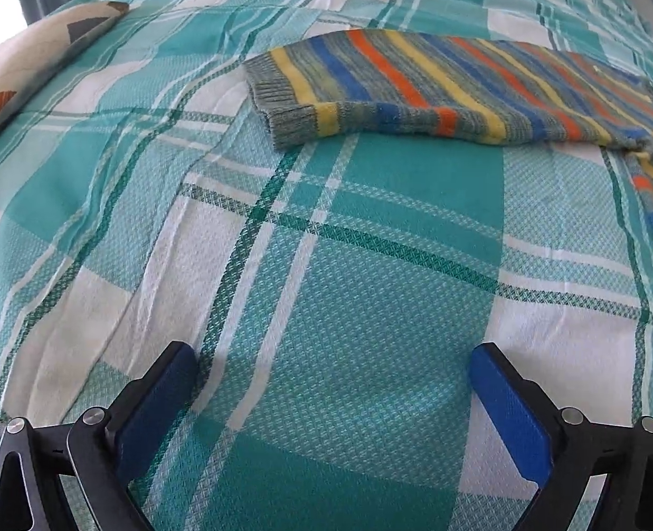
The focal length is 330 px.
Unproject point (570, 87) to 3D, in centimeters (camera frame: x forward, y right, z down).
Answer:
(16.6, 18.5, -13.2)

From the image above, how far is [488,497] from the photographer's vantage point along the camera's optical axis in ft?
0.232

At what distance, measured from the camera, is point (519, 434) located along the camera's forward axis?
65mm

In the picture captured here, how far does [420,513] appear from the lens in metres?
0.073

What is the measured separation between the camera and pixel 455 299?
0.347 feet

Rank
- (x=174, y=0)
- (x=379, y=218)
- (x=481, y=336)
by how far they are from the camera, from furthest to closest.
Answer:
(x=174, y=0) → (x=379, y=218) → (x=481, y=336)

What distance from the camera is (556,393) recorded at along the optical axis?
0.083 metres

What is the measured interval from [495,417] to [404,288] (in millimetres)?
52

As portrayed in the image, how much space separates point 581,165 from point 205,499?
227mm

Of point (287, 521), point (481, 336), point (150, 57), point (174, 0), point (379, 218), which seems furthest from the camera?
point (174, 0)

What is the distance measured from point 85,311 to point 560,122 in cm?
25.4

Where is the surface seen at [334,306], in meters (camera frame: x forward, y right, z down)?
(0.106, 0.003, 0.013)

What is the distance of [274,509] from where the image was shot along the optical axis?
0.076m

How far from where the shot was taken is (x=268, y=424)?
88mm

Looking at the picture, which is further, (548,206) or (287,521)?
(548,206)

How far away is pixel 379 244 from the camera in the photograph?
115mm

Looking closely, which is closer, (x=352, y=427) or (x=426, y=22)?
(x=352, y=427)

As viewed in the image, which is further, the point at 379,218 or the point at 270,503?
the point at 379,218

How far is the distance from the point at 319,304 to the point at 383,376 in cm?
3.1

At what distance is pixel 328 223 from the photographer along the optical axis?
11.9 cm

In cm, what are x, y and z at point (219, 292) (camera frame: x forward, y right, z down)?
(10.9, -3.7, 1.0)

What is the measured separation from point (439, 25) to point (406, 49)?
0.079 meters

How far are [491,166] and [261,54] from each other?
157mm
